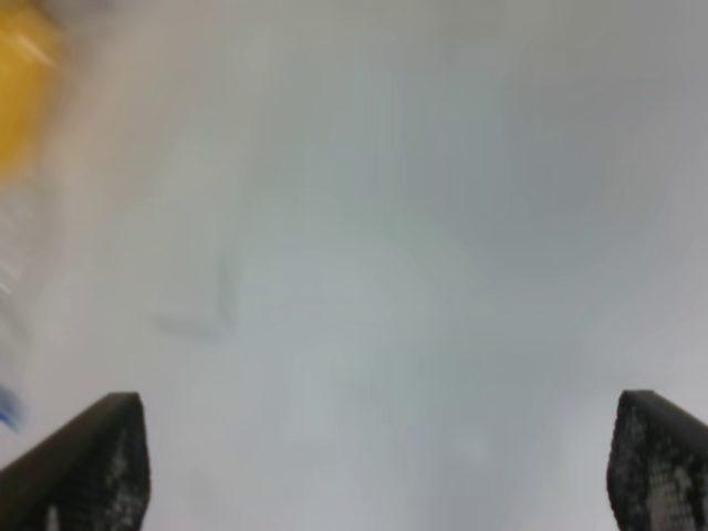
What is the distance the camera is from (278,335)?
299 millimetres

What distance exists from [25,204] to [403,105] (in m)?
0.18

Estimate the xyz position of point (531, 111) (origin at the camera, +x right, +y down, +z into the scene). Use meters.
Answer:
(0.070, -0.062, 0.261)

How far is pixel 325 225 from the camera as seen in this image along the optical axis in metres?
0.28

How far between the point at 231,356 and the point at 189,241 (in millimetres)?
56

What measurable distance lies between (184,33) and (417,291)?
146 millimetres

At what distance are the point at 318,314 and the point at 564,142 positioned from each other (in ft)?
0.41

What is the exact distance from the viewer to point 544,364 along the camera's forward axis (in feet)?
0.91

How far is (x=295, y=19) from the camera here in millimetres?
272

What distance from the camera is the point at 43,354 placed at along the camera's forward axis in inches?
12.72

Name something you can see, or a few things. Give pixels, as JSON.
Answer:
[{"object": "pear", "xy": [20, 93]}]

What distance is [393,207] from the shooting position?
0.913 ft

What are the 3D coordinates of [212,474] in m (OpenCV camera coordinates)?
(-0.066, 0.097, 0.317)

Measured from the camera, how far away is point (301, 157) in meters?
0.28

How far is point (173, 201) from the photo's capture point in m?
0.30
